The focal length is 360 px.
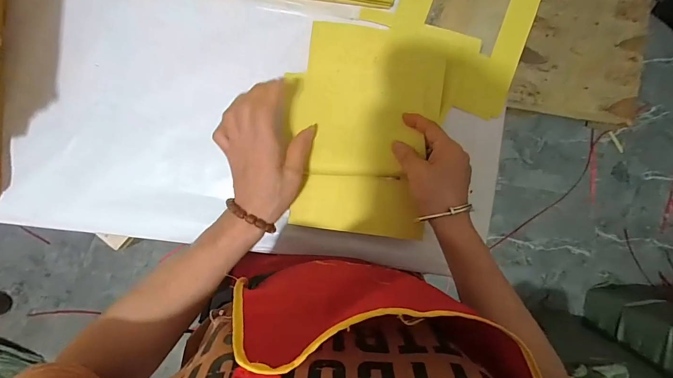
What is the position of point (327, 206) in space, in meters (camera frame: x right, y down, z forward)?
(-0.011, 0.019, 0.410)

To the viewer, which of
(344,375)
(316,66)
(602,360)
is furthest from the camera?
(602,360)

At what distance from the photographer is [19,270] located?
1.305 m

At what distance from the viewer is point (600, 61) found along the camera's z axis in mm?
1268

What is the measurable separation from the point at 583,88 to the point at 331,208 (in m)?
1.288

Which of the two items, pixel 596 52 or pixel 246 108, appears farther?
pixel 596 52

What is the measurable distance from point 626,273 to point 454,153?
4.962ft

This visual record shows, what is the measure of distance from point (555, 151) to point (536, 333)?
4.225 feet

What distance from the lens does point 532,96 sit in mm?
1266

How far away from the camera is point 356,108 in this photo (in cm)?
40.2

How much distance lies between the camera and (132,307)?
1.006ft

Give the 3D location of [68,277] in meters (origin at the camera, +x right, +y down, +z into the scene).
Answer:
(-0.966, 0.318, 1.298)

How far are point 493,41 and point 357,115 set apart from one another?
0.669 ft

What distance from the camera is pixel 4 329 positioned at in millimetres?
1294

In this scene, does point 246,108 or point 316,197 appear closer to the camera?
point 246,108

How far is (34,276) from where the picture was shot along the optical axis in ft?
4.288

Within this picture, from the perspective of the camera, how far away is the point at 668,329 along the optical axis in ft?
3.564

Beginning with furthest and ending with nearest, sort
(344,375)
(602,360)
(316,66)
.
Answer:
(602,360)
(316,66)
(344,375)

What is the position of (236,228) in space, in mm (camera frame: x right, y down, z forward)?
(-93, 36, 332)

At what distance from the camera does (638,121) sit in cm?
146.0

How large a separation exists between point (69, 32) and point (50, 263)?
122.2cm

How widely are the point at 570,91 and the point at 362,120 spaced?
4.005 ft

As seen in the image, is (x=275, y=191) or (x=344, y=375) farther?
(x=275, y=191)
